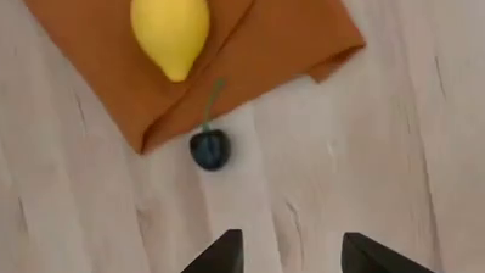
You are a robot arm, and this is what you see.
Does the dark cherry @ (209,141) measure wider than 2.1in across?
no
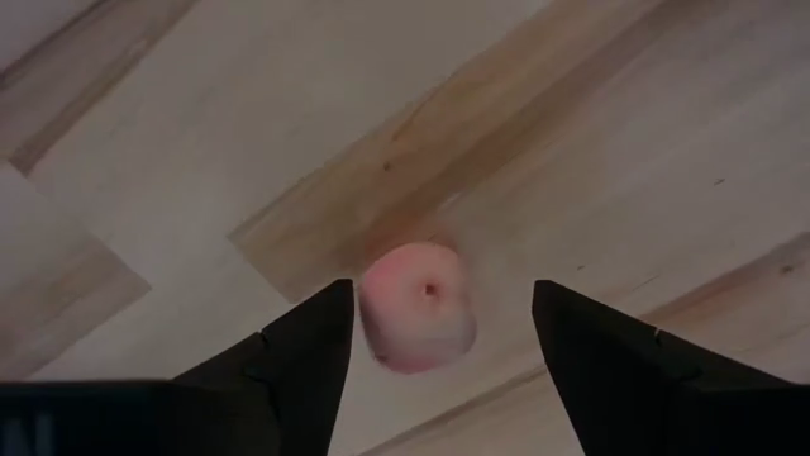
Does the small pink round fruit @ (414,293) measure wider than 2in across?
no
